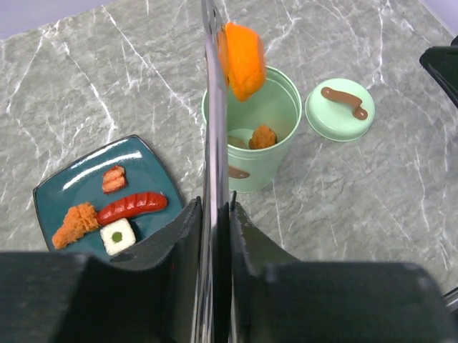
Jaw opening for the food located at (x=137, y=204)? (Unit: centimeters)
Approximately 2.8 cm.
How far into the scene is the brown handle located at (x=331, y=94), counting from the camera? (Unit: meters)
Approximately 0.440 m.
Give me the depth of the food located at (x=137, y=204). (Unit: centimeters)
Approximately 37.5 cm.
